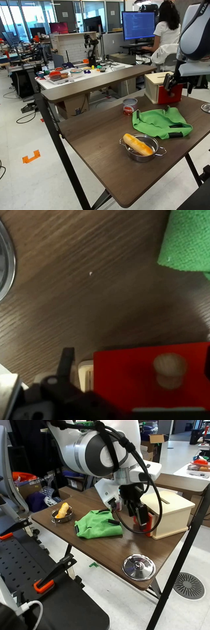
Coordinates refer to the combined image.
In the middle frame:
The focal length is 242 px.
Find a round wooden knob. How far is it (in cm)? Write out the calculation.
Position in the image: (169, 368)
Edges: (167, 353), (174, 389)
Size in the image = √((174 - 167)² + (389 - 353)²) = 37 px
Real size ≈ 2.5 cm
Depth = focal length · real size / size in the image = 242 · 2.5 / 37 = 16.4 cm
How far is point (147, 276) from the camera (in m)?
0.198
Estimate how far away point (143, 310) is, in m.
0.215
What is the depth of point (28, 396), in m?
0.111
